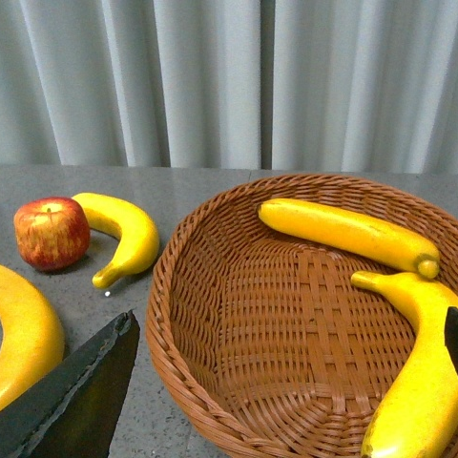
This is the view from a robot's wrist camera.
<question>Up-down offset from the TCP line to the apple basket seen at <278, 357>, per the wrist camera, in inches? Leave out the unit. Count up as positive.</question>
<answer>-5.7</answer>
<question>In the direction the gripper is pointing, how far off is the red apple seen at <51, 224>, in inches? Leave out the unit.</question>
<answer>9.3</answer>
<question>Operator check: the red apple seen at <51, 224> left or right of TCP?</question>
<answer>left</answer>
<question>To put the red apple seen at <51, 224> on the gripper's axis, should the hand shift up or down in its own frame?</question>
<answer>down</answer>
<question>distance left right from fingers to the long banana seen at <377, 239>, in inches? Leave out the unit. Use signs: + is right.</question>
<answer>4.2</answer>
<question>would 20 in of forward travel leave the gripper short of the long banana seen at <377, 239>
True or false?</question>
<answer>False</answer>
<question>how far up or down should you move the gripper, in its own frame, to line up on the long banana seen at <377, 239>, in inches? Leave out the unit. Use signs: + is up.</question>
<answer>-4.2</answer>
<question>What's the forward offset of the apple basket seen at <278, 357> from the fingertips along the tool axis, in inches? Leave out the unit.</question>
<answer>4.6</answer>
